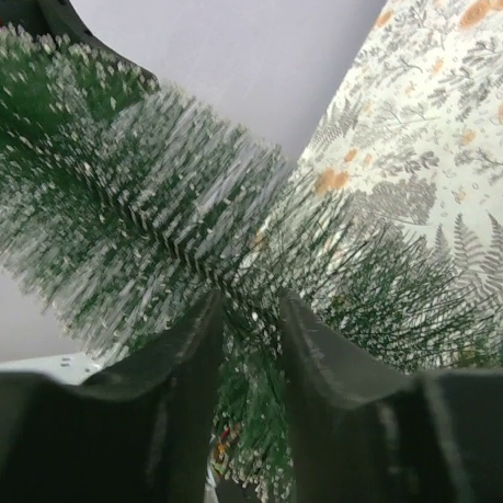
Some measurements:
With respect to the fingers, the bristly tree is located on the left.
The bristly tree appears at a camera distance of 16.6 centimeters.
